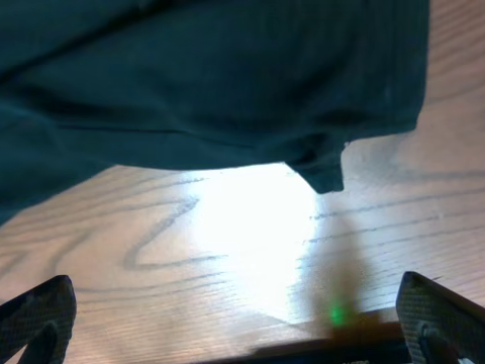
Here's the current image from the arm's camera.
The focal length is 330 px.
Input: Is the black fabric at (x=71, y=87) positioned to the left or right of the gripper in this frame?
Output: left
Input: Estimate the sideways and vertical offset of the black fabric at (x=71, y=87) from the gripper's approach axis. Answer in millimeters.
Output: left 114; up 36
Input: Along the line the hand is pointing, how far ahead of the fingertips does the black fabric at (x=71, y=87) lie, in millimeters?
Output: 160
